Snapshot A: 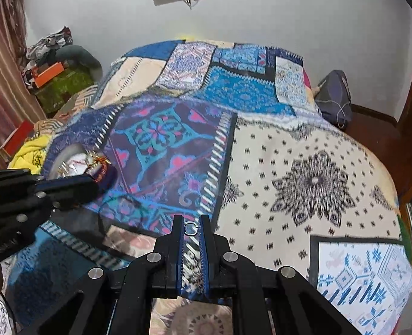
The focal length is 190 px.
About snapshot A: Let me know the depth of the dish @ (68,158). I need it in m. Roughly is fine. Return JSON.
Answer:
{"value_m": 0.23}
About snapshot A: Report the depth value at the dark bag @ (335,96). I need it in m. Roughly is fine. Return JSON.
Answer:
{"value_m": 1.02}
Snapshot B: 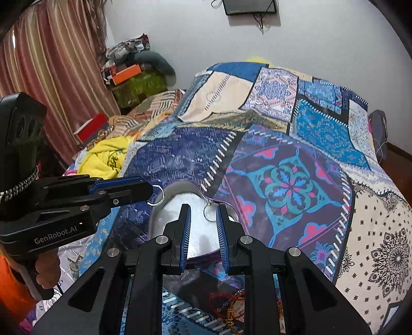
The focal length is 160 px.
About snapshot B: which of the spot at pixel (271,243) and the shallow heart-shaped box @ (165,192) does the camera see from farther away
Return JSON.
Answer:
{"value": "shallow heart-shaped box @ (165,192)"}
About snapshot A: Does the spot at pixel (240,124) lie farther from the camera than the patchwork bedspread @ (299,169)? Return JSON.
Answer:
{"value": true}
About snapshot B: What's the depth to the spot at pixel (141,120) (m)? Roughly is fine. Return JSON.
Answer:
{"value_m": 0.90}
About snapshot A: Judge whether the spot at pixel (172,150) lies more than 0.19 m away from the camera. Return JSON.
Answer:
{"value": true}
